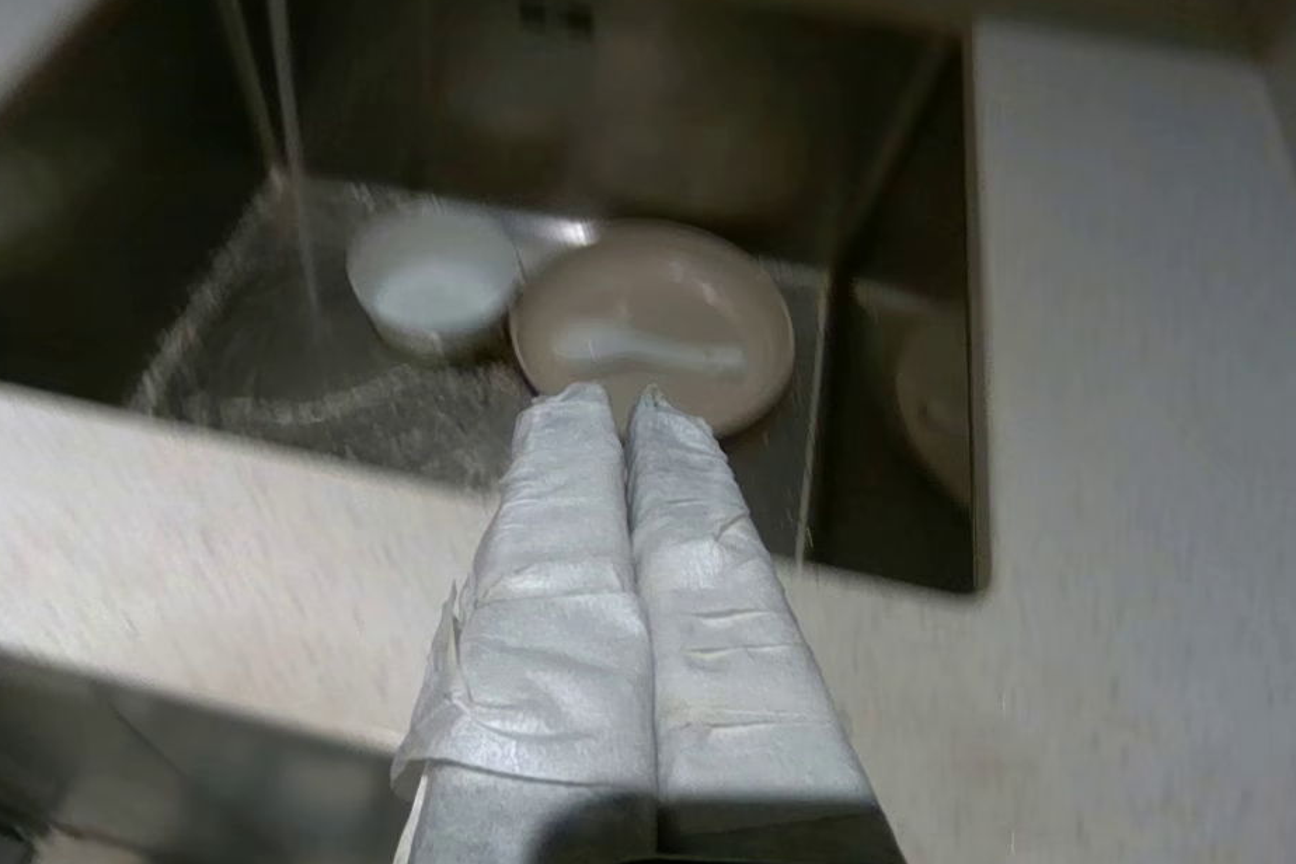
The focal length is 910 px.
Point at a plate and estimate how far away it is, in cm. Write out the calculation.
Location: (657, 333)
Edges: (509, 321), (795, 333)
Size in the image = √((795 - 509)² + (333 - 321)²) = 286 px
Physical size ≈ 18.8 cm
Distance = focal length · physical size / size in the image = 910 · 18.8 / 286 = 59.8 cm
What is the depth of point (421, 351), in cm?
60.3
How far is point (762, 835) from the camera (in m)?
0.073
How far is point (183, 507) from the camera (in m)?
0.303
